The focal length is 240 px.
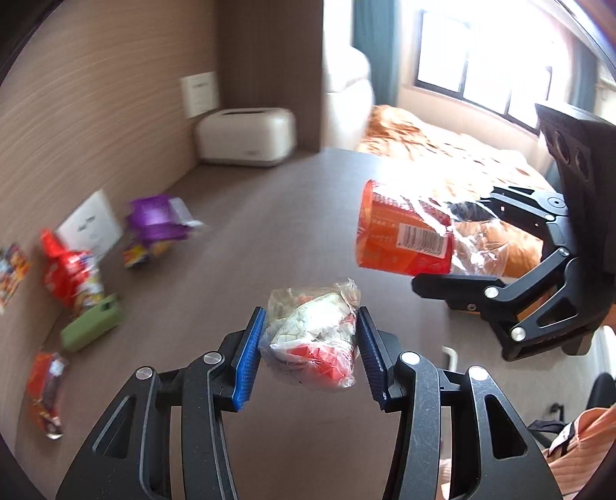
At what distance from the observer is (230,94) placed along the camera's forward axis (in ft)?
1.289

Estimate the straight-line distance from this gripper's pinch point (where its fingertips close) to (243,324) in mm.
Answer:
90

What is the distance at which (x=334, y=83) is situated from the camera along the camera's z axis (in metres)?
0.585

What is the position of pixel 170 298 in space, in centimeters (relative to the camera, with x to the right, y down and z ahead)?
(-14.1, 4.2, 21.1)

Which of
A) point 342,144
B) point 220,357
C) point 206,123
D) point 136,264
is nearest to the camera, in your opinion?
point 220,357

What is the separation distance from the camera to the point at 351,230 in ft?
0.932

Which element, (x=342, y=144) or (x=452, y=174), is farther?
(x=452, y=174)

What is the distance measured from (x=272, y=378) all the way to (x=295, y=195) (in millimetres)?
247

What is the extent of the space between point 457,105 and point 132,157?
259.7 centimetres

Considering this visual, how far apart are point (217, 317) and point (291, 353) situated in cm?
14.0

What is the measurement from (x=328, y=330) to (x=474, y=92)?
2.819 metres

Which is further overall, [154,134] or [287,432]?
[154,134]

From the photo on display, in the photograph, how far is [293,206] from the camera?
0.315 m

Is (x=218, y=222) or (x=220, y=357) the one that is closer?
(x=220, y=357)

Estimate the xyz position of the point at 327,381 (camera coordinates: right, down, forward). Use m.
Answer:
(0.008, 0.048, 0.083)

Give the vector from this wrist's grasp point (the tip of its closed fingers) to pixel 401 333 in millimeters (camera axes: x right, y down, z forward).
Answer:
(84, 33, 61)

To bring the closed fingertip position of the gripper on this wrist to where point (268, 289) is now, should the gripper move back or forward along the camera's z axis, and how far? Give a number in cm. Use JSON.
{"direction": "forward", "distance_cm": 9.3}

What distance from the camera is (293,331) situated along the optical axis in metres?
0.092

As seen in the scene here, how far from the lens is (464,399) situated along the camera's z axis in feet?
0.180

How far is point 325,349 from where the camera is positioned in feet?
0.291

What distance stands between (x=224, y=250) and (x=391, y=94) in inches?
92.07

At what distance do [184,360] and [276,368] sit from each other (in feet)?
0.432

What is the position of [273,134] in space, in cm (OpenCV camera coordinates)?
(-5.7, -20.2, 35.0)

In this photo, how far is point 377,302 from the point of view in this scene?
0.215m

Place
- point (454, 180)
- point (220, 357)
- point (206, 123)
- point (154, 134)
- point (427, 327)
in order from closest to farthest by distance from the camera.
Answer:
point (220, 357), point (427, 327), point (154, 134), point (206, 123), point (454, 180)

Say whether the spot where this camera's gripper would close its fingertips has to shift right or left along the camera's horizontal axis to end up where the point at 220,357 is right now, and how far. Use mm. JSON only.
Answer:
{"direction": "left", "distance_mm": 31}

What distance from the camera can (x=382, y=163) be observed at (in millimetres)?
428
